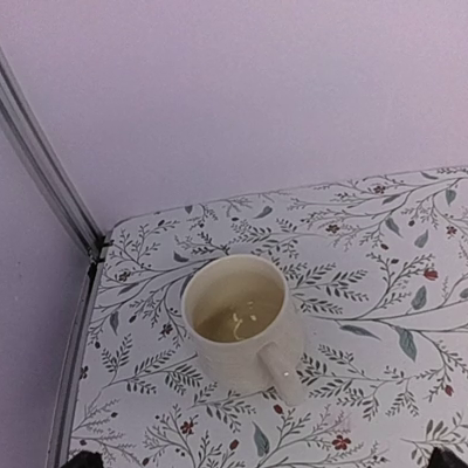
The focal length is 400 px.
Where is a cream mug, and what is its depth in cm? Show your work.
Location: (236, 293)
Opposite edges: (219, 259), (266, 387)
Span in pixels = √((266 − 219)² + (387 − 259)²) = 136 px
Real span ≈ 12.0 cm
Depth = focal length × real span ÷ span in pixels = 400 × 12.0 ÷ 136 = 35.3 cm
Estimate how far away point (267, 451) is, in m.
0.32
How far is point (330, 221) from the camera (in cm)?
47.1
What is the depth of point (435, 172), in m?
0.50
